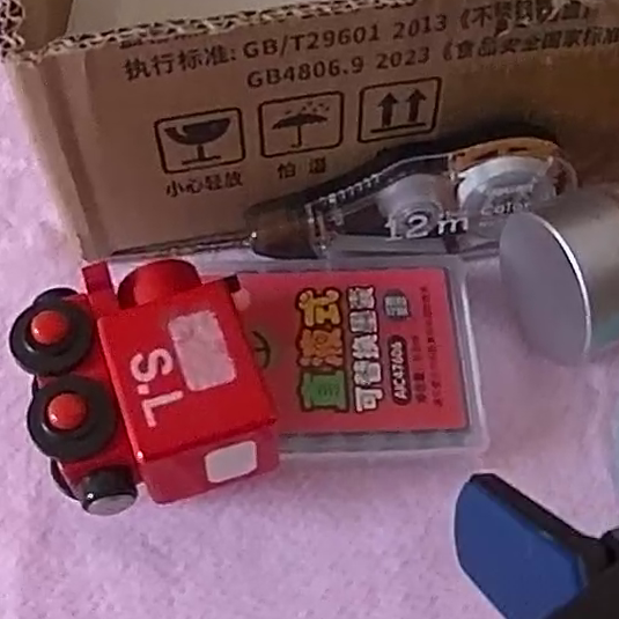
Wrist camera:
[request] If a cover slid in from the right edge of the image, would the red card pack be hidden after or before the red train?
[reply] Before.
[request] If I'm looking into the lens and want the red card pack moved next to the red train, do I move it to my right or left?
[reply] Right.
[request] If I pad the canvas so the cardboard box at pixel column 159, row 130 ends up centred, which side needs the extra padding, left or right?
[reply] Left.
